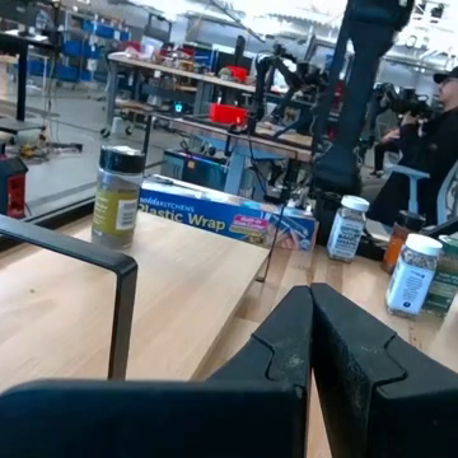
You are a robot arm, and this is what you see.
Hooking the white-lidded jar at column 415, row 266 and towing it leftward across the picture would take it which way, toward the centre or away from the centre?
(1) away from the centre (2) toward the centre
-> 2
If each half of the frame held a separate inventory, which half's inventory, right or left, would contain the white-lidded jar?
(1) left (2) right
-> 2
